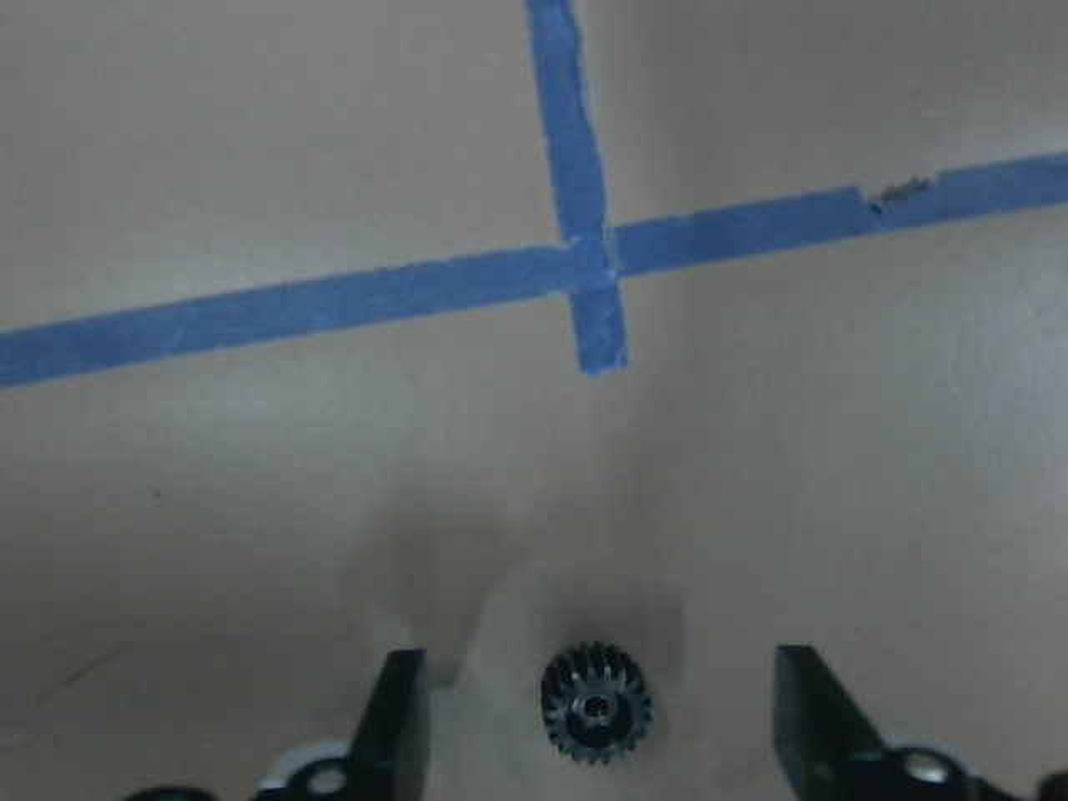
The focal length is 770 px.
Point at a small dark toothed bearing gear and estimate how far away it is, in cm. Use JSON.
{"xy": [594, 696], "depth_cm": 15.9}
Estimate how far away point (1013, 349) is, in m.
0.161
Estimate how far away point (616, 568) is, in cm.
16.1
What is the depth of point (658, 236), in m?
0.149
